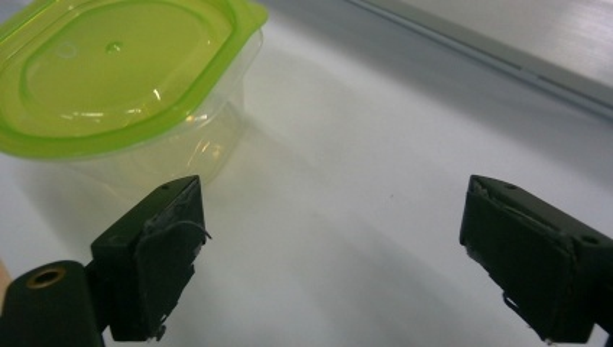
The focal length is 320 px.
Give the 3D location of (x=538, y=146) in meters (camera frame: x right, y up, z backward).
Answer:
(0.116, 0.013, -0.156)

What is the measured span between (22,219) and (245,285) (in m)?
0.118

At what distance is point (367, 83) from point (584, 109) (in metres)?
0.114

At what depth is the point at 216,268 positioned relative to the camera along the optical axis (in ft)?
0.443

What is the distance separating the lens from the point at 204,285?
0.432 feet

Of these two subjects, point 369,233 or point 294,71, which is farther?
point 294,71

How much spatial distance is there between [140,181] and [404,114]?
0.143 m

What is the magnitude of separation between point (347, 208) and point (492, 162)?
0.075 m

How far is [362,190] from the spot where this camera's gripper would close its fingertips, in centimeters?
4.1

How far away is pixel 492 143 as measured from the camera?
6.22 inches

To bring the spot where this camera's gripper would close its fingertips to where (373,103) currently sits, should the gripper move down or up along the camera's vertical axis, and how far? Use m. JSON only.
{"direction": "up", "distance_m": 0.046}

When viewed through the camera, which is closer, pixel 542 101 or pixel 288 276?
pixel 288 276

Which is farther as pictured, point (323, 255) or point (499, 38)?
point (499, 38)

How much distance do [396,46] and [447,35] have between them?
3.0 cm

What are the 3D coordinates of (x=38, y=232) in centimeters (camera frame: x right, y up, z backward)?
(-12.7, -2.8, -14.8)

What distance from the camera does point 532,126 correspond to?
0.162 m

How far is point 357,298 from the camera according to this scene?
0.126 m

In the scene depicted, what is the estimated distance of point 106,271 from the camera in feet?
0.204

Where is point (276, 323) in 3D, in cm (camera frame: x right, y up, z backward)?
(-1.1, -5.9, -12.3)

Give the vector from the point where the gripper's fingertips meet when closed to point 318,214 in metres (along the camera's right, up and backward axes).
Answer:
(-0.003, -0.013, -0.032)

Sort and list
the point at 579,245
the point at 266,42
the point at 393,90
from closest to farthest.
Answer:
the point at 579,245 < the point at 393,90 < the point at 266,42

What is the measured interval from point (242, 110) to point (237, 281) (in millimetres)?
94

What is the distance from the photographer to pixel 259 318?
12.4cm

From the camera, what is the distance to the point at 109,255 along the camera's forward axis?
2.42 inches

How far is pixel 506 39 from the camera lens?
0.571 feet

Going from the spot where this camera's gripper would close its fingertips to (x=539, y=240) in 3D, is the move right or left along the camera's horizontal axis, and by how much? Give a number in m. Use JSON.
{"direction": "right", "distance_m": 0.041}

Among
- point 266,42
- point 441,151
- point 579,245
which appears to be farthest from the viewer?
point 266,42
